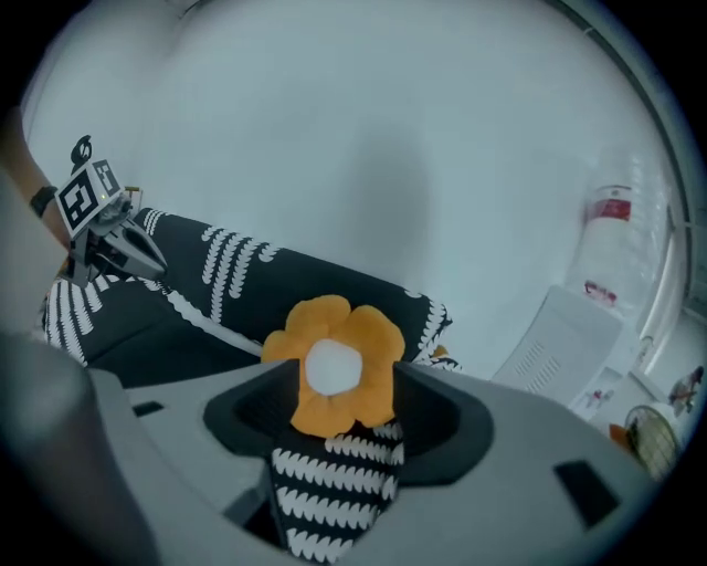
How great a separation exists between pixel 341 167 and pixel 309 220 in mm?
163

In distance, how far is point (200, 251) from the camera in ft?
1.51

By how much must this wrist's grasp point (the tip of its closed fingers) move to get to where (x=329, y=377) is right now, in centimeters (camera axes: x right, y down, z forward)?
(-2.8, 14.5, 21.2)

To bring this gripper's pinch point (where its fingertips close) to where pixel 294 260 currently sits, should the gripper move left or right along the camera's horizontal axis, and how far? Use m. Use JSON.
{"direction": "left", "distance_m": 0.130}

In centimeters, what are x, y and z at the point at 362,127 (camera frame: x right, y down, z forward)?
(4.1, -39.3, 33.9)

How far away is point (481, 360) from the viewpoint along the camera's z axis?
45.0cm

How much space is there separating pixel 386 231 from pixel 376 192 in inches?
3.93

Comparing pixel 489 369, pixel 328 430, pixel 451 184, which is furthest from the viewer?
pixel 489 369

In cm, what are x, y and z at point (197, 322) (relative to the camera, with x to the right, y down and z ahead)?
(-49.7, 13.5, 44.1)

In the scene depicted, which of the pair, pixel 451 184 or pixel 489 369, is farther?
pixel 489 369

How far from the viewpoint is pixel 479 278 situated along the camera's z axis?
387 mm

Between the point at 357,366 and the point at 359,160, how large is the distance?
481mm

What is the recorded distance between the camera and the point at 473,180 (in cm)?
32.4

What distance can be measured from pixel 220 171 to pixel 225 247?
11.12 inches

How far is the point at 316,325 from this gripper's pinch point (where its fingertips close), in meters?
0.24

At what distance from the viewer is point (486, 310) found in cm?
40.4

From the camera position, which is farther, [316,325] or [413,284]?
[413,284]

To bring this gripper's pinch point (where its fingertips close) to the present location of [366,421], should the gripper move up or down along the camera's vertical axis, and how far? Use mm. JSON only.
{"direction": "down", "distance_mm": 226}

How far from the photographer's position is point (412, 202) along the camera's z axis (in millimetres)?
374

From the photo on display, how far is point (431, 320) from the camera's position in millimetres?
376

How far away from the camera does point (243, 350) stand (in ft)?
1.32

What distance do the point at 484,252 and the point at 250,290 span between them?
0.64 metres

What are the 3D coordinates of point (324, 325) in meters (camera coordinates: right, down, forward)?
(-0.047, 0.091, 0.340)

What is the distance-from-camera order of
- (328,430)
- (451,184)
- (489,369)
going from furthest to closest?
1. (489,369)
2. (451,184)
3. (328,430)

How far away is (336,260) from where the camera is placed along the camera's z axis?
45.2 centimetres

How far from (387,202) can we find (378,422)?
49.2 centimetres

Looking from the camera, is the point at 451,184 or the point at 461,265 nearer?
the point at 451,184
